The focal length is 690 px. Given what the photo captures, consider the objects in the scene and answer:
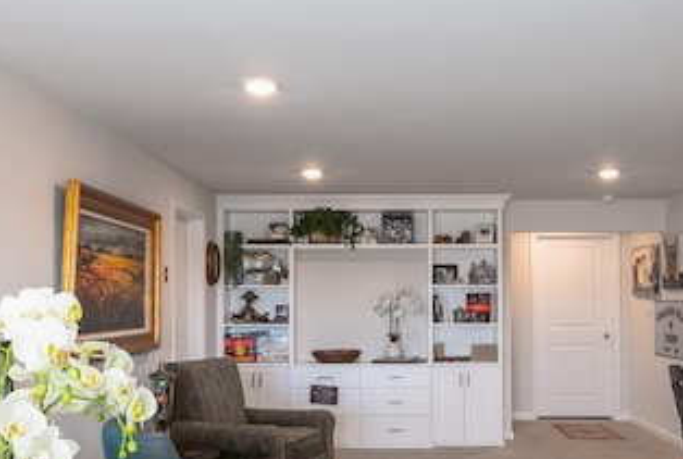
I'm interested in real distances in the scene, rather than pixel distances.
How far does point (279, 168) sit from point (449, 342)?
247 cm

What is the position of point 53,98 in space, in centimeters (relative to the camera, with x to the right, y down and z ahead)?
(-128, -56, 325)

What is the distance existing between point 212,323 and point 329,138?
2.48 m

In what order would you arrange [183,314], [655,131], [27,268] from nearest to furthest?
[27,268], [655,131], [183,314]

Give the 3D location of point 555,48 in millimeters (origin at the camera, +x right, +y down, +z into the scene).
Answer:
(790, -651, 2593)

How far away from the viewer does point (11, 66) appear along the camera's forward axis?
285cm

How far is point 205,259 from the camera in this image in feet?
18.8

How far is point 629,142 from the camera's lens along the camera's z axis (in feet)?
13.4

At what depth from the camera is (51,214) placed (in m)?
3.17

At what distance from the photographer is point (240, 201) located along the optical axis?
6198 mm

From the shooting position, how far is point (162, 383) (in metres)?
3.36

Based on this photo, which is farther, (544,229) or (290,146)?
(544,229)

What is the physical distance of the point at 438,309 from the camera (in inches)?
244

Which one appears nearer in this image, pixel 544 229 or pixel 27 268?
pixel 27 268

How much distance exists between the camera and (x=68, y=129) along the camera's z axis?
3407mm

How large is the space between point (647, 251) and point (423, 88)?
14.7 ft

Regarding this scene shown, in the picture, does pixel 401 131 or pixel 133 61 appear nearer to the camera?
pixel 133 61

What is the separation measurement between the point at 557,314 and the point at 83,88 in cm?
568

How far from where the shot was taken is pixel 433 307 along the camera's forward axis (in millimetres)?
6081

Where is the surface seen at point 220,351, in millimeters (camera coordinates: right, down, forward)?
(-1050, 1081, 6021)

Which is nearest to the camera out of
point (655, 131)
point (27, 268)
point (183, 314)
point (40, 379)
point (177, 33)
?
point (40, 379)

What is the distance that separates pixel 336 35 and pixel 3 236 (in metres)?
1.51

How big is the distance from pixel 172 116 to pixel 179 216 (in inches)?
75.2
